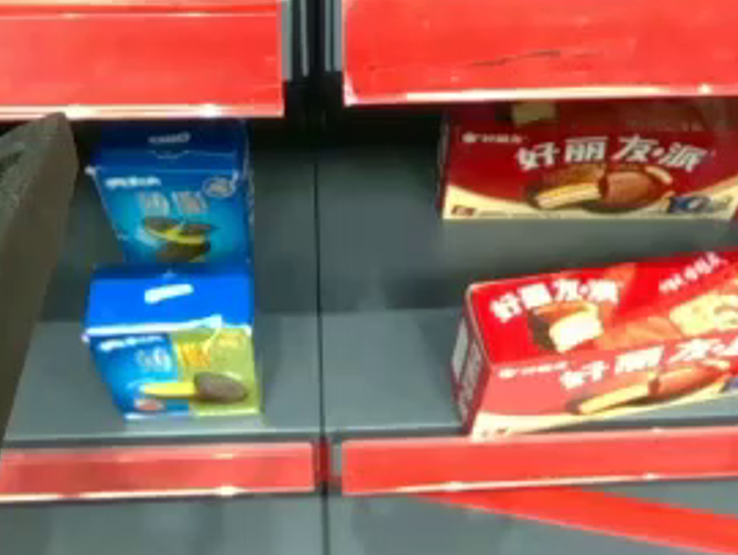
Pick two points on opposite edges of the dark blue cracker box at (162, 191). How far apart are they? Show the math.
True size ~ 10.1 cm
Edge pixels: (99, 191), (250, 191)
Size in pixels = 250 - 99 = 151 px
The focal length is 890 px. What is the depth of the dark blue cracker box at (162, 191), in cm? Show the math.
Distance from the camera = focal length * true size / size in pixels = 890 * 10.1 / 151 = 59.5 cm
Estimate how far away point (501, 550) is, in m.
0.798
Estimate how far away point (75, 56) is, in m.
0.288
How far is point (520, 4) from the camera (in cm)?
28.6
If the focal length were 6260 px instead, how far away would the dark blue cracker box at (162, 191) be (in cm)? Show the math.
Distance from the camera = focal length * true size / size in pixels = 6260 * 10.1 / 151 = 418.7 cm
